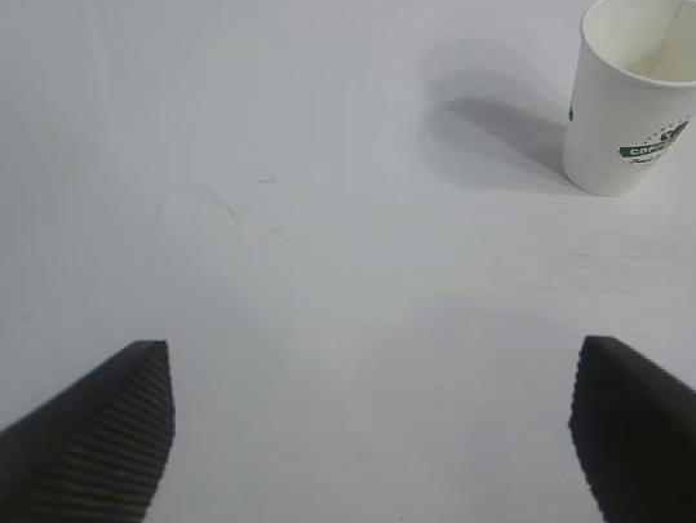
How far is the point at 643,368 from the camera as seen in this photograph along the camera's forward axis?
4.11 inches

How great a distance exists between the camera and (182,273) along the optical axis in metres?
0.415

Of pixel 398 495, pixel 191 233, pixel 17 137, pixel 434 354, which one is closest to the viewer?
pixel 398 495

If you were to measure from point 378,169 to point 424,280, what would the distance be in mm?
96

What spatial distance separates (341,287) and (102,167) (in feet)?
0.633

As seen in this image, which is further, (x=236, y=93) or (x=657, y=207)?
(x=236, y=93)

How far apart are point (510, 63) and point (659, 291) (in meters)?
0.224

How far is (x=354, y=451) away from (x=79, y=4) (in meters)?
0.445

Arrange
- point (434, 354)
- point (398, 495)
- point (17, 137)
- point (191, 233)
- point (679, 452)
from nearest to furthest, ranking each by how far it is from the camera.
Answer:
point (679, 452) < point (398, 495) < point (434, 354) < point (191, 233) < point (17, 137)

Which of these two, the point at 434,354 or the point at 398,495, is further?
the point at 434,354

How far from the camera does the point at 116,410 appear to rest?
101 mm

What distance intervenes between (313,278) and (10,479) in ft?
1.089

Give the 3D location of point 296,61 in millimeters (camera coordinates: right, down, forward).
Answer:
(-41, -160, 526)

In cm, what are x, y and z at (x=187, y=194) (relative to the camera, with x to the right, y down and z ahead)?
(-10.7, -4.5, 45.1)

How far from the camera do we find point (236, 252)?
0.423m

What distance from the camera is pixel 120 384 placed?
104 millimetres

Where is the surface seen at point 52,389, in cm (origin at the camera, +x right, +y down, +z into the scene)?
(-16.0, 6.9, 37.5)

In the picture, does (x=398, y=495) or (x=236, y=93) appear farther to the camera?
(x=236, y=93)

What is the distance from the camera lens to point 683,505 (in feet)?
0.284

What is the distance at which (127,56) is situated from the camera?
0.529 meters

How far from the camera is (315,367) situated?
0.375 meters

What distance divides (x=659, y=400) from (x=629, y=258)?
1.133ft

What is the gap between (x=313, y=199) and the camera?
1.462ft
